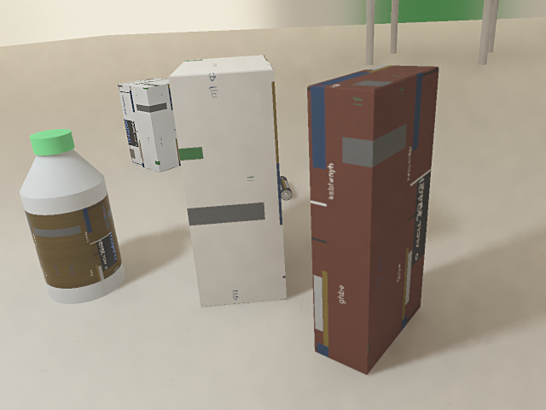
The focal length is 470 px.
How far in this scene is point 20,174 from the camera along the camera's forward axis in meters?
0.724

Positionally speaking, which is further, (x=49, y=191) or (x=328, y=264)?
(x=49, y=191)

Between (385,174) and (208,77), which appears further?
(208,77)

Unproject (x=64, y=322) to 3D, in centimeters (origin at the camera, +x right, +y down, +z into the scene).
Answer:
(-16.2, 9.1, 36.4)

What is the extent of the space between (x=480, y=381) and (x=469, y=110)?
775 mm

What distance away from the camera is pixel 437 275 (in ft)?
1.294

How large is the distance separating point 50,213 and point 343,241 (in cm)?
22.7

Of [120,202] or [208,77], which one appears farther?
[120,202]

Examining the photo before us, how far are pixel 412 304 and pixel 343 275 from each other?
0.090 meters

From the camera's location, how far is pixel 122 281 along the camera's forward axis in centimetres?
41.3

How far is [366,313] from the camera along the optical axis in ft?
0.904

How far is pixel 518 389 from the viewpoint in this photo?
10.89 inches

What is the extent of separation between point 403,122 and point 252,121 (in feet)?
0.341

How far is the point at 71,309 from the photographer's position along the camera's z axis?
0.379 meters

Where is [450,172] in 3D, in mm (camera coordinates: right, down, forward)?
(236, -44, 623)

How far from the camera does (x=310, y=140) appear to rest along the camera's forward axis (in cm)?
25.8

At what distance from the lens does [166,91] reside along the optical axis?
26.36 inches
